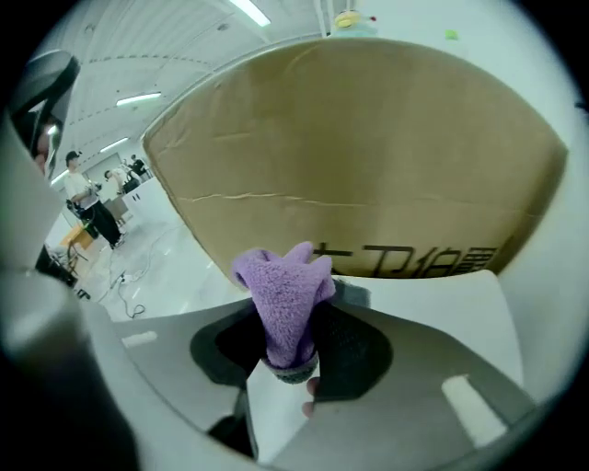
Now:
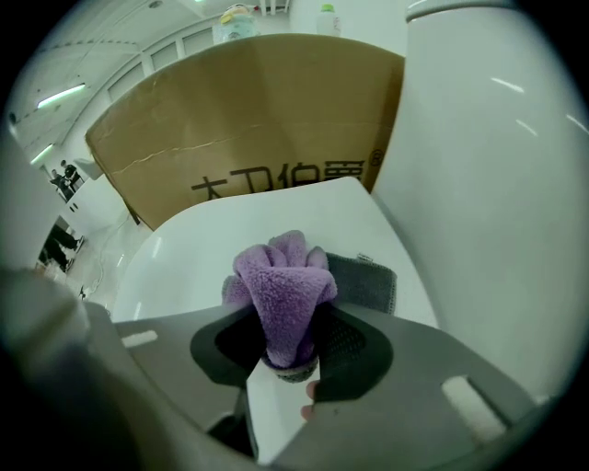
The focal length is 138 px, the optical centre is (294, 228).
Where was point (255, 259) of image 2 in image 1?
moved
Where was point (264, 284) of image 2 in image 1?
moved
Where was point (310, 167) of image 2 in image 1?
[454, 253]
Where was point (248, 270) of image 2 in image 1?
moved
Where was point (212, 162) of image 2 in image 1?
[345, 230]
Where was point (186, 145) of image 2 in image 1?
[314, 199]
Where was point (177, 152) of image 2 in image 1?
[293, 203]
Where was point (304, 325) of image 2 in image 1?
on the gripper
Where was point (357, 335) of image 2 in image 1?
on the gripper
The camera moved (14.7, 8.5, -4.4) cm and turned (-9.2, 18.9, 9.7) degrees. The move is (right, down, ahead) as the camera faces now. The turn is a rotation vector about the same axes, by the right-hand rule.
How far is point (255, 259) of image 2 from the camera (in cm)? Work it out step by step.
In image 1: it moved, so can't triangulate
Depth by eye ≈ 9.6 cm
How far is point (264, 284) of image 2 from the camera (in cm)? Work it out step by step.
In image 1: it moved, so can't triangulate
Depth by eye ≈ 7.9 cm
